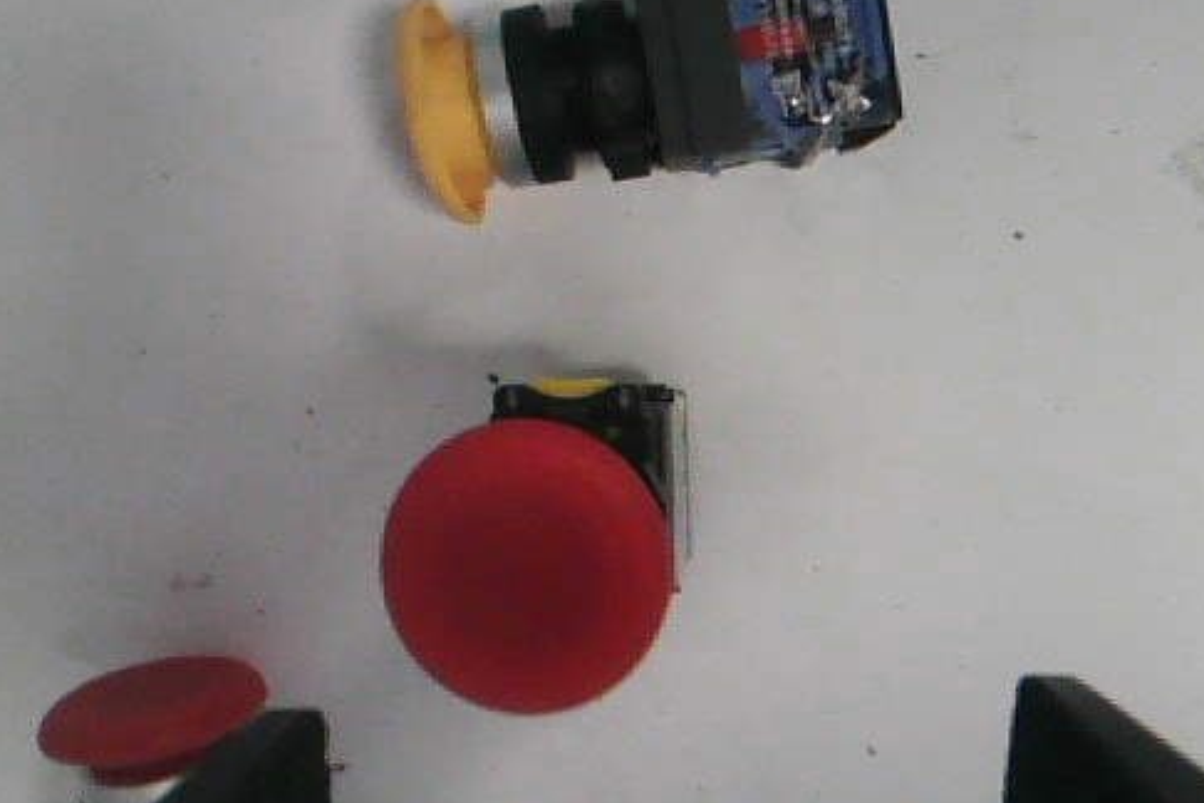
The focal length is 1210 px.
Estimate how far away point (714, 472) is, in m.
0.226
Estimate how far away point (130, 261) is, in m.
0.230
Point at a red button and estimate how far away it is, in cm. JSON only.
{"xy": [528, 546], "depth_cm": 15.4}
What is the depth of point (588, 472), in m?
0.154
